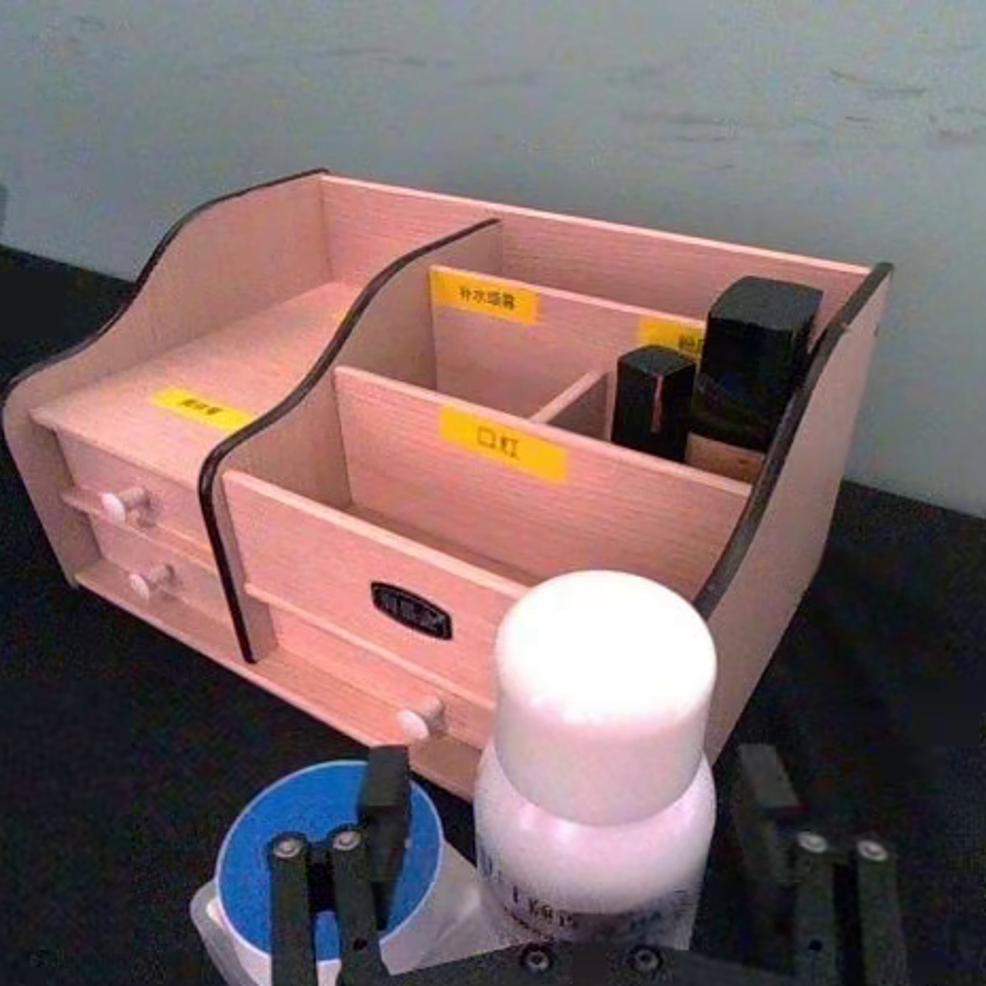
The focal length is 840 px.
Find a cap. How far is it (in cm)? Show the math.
Location: (607, 658)
Endpoints: (601, 823), (608, 571)
Size in pixels = √((608 - 601)² + (823 - 571)²) = 252 px
Actual size ≈ 4.0 cm
Depth = focal length · actual size / size in pixels = 840 · 4.0 / 252 = 13.3 cm
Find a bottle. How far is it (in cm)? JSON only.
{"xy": [592, 800], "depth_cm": 12.8}
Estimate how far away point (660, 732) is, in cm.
12.1
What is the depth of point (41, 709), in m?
0.309
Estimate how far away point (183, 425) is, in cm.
31.4
